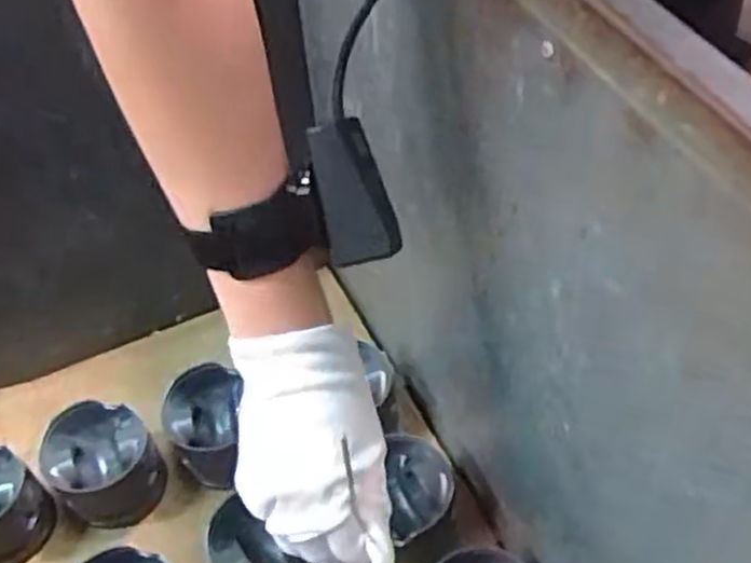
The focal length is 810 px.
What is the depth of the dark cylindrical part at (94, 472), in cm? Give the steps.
Opposite edges: (37, 464), (166, 464)
Actual span ~ 11.2 cm
Span in the image = 166 - 37 = 129 px
Distance = focal length * actual span / span in the image = 810 * 11.2 / 129 = 70.3 cm
